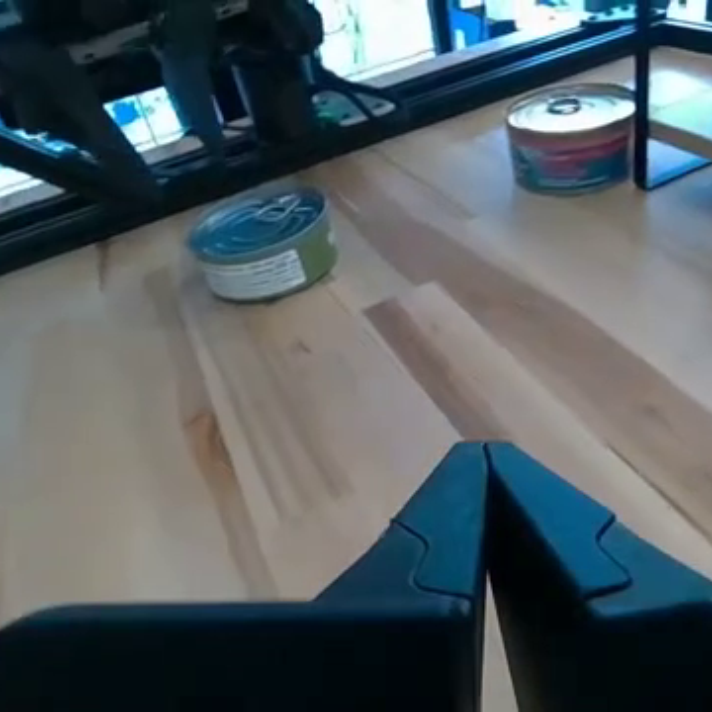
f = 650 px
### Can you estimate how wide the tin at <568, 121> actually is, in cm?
Looks like 7.0cm.

